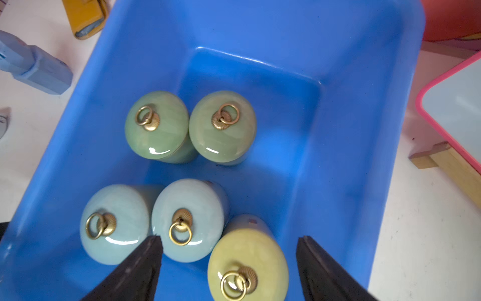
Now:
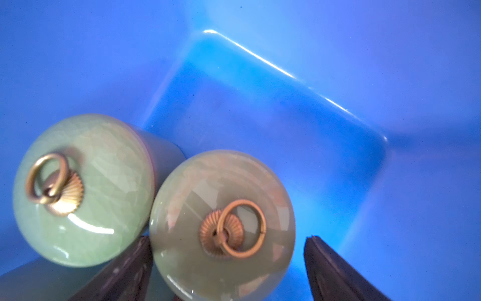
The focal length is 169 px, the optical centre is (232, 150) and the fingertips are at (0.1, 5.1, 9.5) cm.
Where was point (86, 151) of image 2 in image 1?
[159, 104]
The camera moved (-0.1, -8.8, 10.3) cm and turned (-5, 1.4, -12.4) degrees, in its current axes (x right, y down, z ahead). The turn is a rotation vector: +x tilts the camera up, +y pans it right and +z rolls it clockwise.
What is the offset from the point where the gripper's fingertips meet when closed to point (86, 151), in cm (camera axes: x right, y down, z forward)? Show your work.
In image 1: (159, 104)
Lens distortion: small, but non-square pixels can throw off triangulation
Estimated depth ≈ 9.0 cm
Right of the camera = (x - centre x) × depth / focal length = (86 - 232) × 9.0 / 169 = -7.8 cm
Down from the camera = (y - centre y) × depth / focal length = (151 - 150) × 9.0 / 169 = 0.1 cm
From the fingertips = (right, down, depth) - fingertips = (-7.8, 0.1, 9.0) - (0.1, 5.1, 9.5) = (-7.9, -5.0, -0.5) cm
Is that point where the fingertips would close? no
